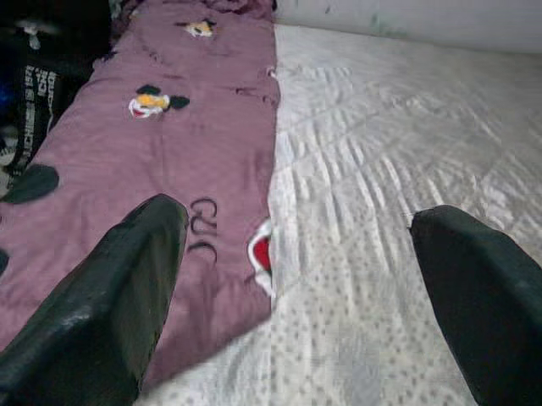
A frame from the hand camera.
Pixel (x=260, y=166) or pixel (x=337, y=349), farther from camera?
Pixel (x=260, y=166)

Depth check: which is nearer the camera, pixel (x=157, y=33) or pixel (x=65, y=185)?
Pixel (x=65, y=185)

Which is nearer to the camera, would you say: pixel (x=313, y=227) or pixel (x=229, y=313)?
Pixel (x=229, y=313)

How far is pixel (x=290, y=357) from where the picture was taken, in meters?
About 0.429 m

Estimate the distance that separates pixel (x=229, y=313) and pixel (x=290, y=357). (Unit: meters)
About 0.095 m

